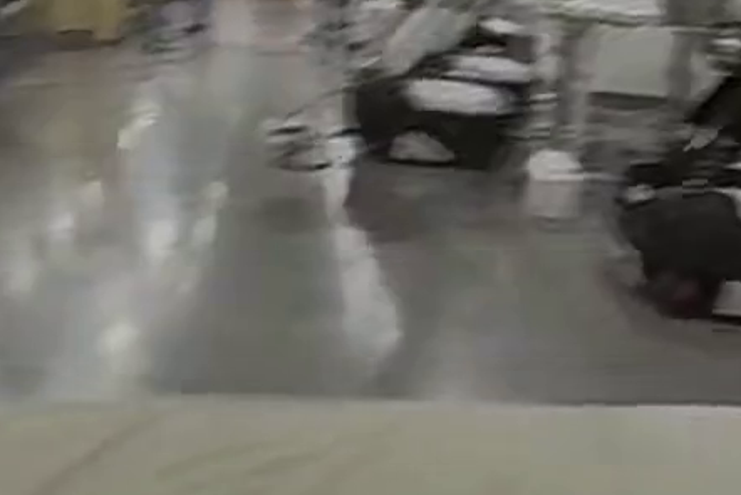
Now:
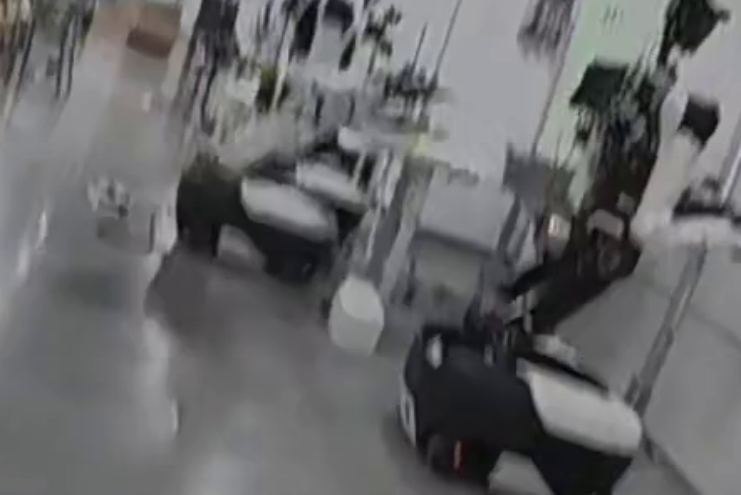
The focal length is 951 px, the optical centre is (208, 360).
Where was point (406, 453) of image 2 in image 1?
[632, 301]
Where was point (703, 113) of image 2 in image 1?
out of view
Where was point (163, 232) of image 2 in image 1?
[340, 150]
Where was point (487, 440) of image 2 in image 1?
[708, 270]
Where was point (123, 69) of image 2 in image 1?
[258, 17]
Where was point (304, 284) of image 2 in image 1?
[492, 167]
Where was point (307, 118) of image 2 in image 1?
[456, 6]
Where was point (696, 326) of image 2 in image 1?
out of view
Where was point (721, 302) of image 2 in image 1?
out of view
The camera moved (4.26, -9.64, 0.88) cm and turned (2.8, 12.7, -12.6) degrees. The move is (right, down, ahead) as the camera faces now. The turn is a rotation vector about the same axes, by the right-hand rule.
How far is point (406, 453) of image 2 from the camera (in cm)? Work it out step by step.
In image 1: (632, 301)
Lens distortion: too large to triangulate
Depth ~ 276.5 cm
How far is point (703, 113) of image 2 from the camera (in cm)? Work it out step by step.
In image 1: out of view, so can't triangulate
Depth ~ 221.1 cm
